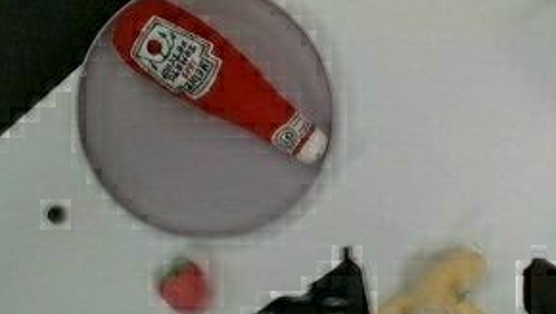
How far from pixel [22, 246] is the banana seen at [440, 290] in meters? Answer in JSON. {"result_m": 0.397}
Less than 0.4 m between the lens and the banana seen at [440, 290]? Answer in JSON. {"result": false}
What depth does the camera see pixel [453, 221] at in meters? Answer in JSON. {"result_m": 0.564}
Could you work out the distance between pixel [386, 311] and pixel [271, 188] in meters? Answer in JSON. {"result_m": 0.164}
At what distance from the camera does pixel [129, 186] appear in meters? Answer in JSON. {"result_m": 0.562}
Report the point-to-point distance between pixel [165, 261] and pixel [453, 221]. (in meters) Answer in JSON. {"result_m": 0.280}
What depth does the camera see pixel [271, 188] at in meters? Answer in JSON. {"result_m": 0.562}
